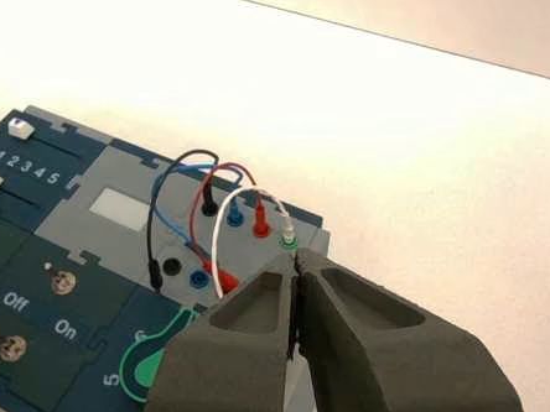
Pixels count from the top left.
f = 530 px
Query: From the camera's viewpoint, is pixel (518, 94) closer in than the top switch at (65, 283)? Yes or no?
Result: no
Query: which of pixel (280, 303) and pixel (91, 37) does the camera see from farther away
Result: pixel (91, 37)
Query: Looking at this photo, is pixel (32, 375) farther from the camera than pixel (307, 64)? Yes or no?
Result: no
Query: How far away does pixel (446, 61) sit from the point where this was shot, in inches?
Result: ~25 inches
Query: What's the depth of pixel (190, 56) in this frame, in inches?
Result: ~25 inches
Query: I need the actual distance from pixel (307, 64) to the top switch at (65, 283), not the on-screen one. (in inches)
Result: ~15 inches
